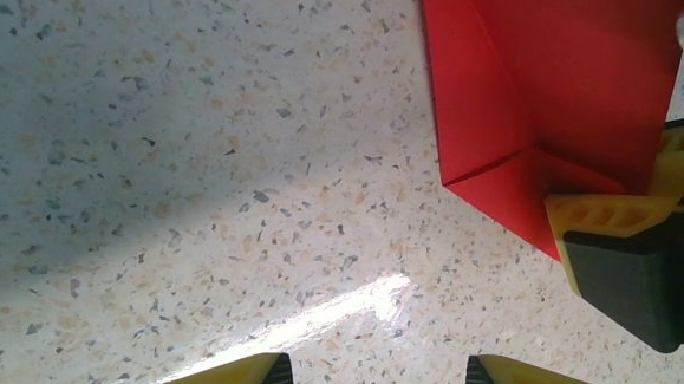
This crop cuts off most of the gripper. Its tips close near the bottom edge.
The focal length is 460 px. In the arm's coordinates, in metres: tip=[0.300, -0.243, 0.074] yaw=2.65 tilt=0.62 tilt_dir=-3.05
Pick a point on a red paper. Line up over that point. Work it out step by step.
Red paper: pixel (552, 19)
Going straight down, the gripper lands at: (279, 289)
Error right in the picture ≈ 0.077 m
Error up in the picture ≈ 0.083 m
Picture right, in the arm's axes = (cos(yaw), sin(yaw)) = (cos(2.65), sin(2.65)) = (-0.882, 0.472)
Picture up, in the arm's axes = (-sin(yaw), cos(yaw)) = (-0.472, -0.882)
Move = error right · picture right + error up · picture up = 0.077 · (-0.882, 0.472) + 0.083 · (-0.472, -0.882) = (-0.107, -0.037) m
Goal = tip + move = (0.300, -0.243) + (-0.107, -0.037) = (0.193, -0.280) m
Length of the move = √((-0.107)² + (-0.037)²) = 0.113 m
Lined up before moving (within 0.02 m)? 0.113 ≥ 0.02, so no
